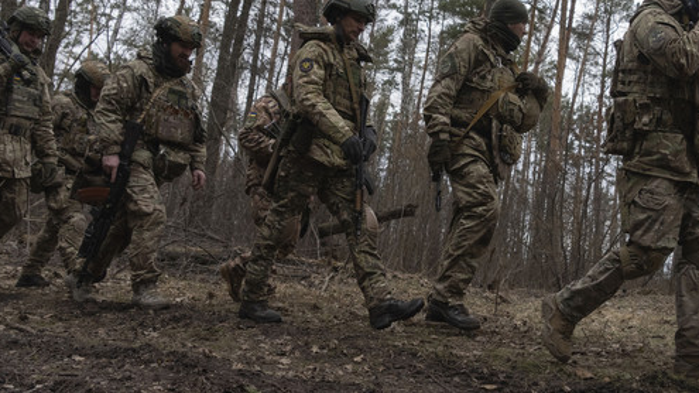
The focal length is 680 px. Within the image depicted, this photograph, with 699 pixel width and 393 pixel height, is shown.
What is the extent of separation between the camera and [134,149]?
523 cm

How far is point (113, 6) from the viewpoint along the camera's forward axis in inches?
1077

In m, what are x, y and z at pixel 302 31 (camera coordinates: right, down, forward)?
(-0.31, -1.12, 4.64)

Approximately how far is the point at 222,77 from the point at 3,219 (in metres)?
8.08

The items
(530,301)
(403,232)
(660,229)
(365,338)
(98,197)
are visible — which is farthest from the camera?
(403,232)

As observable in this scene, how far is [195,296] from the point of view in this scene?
6.29 m

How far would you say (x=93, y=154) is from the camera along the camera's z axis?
5263mm

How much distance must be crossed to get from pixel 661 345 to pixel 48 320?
4.29 metres

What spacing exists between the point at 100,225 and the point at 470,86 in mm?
2938

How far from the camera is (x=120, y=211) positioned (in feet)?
17.7

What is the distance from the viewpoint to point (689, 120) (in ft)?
11.6

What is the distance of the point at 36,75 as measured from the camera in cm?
603

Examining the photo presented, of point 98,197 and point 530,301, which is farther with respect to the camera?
point 530,301

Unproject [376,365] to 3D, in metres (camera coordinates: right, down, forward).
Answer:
(0.16, 0.92, 3.79)

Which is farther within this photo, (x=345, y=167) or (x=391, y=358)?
(x=345, y=167)

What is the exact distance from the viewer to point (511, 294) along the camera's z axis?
29.3 ft

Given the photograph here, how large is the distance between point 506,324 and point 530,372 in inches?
67.0

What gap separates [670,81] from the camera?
3.55 m

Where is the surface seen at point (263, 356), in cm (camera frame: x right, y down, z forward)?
(-47, 89, 395)

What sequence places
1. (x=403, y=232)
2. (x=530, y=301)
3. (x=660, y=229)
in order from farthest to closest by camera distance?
1. (x=403, y=232)
2. (x=530, y=301)
3. (x=660, y=229)

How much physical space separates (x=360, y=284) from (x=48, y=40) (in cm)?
946

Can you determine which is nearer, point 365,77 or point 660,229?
point 660,229

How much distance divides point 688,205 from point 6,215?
5.43 metres
